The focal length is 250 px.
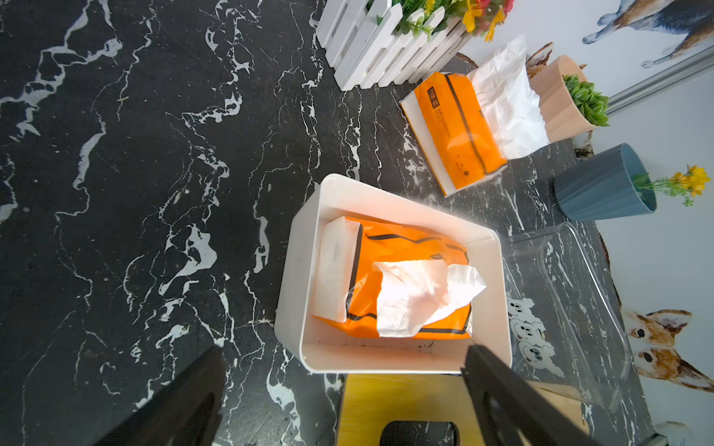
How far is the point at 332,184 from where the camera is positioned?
20.0 centimetres

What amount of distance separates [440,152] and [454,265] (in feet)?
0.609

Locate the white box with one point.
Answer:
(296, 270)

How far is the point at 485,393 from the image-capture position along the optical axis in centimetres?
8.4

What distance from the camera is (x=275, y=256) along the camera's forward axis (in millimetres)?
248

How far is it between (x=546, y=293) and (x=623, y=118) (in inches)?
27.57

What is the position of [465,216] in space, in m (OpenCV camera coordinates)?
(0.187, -0.003, 0.401)

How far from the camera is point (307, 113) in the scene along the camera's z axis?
1.013 feet

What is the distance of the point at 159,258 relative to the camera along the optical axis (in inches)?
8.08

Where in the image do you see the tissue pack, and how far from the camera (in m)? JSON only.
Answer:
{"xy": [405, 247], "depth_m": 0.231}

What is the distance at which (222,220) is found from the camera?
0.767 feet

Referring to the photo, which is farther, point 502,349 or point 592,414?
point 592,414

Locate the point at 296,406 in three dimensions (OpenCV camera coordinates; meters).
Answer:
(-0.047, 0.160, 0.225)

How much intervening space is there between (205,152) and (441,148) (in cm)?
29.4

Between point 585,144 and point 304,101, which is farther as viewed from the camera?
point 585,144

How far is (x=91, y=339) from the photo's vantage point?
0.576 feet

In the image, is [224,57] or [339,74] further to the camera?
[339,74]

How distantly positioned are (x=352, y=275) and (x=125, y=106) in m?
0.243

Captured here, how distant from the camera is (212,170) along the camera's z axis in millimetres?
241
